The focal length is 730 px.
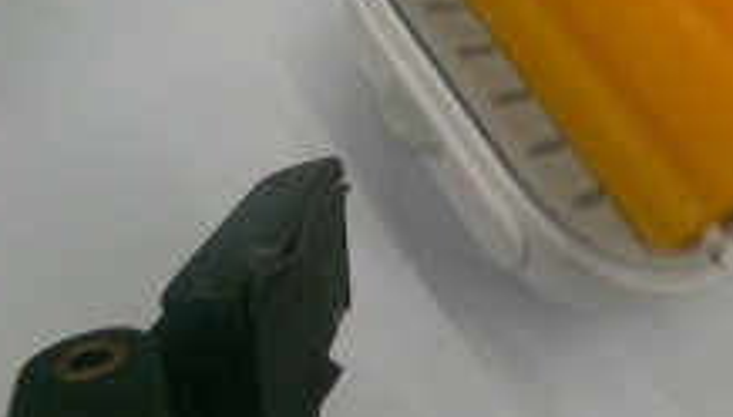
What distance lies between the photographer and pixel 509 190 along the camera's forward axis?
6.42 inches

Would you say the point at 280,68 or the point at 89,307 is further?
the point at 280,68

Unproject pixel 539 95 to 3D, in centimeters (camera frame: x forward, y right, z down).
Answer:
(18.4, 4.5, -2.9)

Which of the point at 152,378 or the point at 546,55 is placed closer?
the point at 152,378

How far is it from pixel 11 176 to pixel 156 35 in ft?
0.198

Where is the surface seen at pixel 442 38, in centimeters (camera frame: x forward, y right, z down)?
(18.5, 2.0, -4.4)

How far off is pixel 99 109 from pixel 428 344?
0.126 meters

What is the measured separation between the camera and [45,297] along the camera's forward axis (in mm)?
222

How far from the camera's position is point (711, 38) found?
5.98 inches

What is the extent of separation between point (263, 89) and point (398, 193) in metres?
0.056

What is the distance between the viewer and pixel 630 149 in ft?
0.554

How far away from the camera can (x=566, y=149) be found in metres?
0.179

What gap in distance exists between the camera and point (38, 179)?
236 mm

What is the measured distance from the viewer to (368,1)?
0.191 meters

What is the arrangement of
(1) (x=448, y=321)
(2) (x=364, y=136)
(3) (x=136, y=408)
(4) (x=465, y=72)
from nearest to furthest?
(3) (x=136, y=408), (4) (x=465, y=72), (1) (x=448, y=321), (2) (x=364, y=136)

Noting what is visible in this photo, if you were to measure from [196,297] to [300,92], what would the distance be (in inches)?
6.76

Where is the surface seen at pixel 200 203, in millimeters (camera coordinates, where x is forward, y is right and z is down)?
(227, -47, -2)

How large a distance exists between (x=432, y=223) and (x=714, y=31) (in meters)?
0.097

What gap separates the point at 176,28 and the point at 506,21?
0.382 ft

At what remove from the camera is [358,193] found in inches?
8.73

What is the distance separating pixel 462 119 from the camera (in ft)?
0.560

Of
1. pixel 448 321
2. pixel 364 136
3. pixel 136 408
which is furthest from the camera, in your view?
pixel 364 136

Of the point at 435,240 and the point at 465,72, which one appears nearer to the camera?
the point at 465,72
